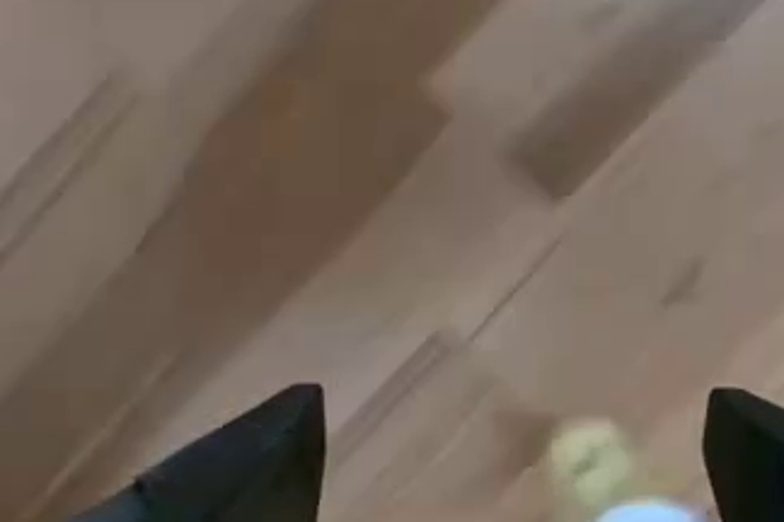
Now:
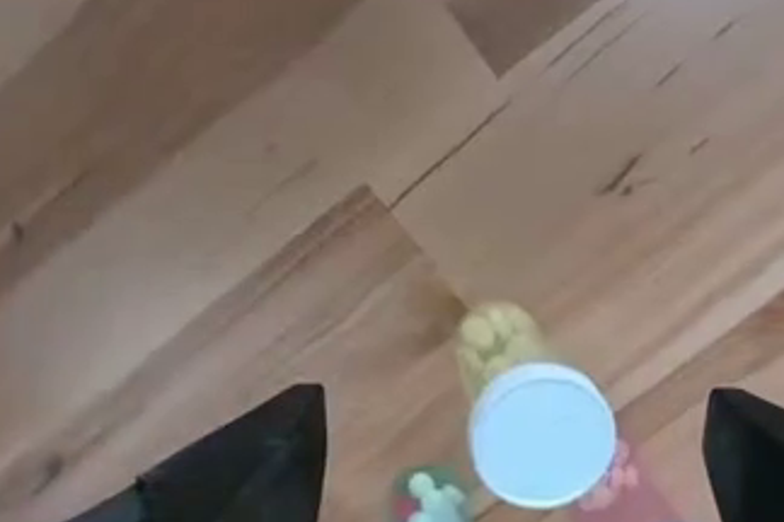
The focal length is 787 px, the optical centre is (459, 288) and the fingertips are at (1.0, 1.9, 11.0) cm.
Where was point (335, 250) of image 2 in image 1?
[421, 390]
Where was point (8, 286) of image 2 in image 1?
[129, 460]
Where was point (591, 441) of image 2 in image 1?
out of view
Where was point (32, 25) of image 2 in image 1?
[125, 228]
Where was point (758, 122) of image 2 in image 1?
out of view
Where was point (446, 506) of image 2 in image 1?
out of view
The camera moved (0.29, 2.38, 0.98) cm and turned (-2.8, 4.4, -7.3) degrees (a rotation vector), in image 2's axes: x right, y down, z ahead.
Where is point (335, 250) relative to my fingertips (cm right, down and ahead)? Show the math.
Match in image 1: (421, 390)
Lens distortion: small
Without the rotation = (421, 390) rotated by (2.8, -4.4, 7.3) degrees = (350, 342)
Shift in y = 342 - 250 = 92 px
Pixels from centre = 342 - 288 = 54 px
Depth = (focal length · move down - pixels from centre · move ahead) / shift = (787 · 2.38 - 54 · 0.98) / 92 = (1873.06 - 52.92) / 92 = 1820.14 / 92 = 19.8 cm
Right of the camera = (x - centre x) · depth / focal length = (335 - 459) · 19.8 / 787 = -3.1 cm
Down from the camera = (y - centre y) · depth / focal length = (250 - 288) · 19.8 / 787 = -1.0 cm
Offset = (right, down, depth) - fingertips = (-3.1, -1.0, 19.8) - (1.0, 1.9, 11.0) = (-4.1, -2.9, 8.8) cm
Between the fingers? no
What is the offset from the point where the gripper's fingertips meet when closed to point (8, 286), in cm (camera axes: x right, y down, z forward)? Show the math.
Match in image 1: (129, 460)
Lens distortion: small
Without the rotation = (129, 460) rotated by (2.8, -4.4, 7.3) degrees = (41, 378)
Shift in y = 378 - 286 = 92 px
Pixels from centre = 378 - 288 = 90 px
Depth = (focal length · move down - pixels from centre · move ahead) / shift = (787 · 2.38 - 90 · 0.98) / 92 = (1873.06 - 88.2) / 92 = 1784.86 / 92 = 19.4 cm
Right of the camera = (x - centre x) · depth / focal length = (8 - 459) · 19.4 / 787 = -11.1 cm
Down from the camera = (y - centre y) · depth / focal length = (286 - 288) · 19.4 / 787 = 0.0 cm
Offset = (right, down, depth) - fingertips = (-11.1, 0.0, 19.4) - (1.0, 1.9, 11.0) = (-12.1, -1.9, 8.4) cm
Between the fingers? no
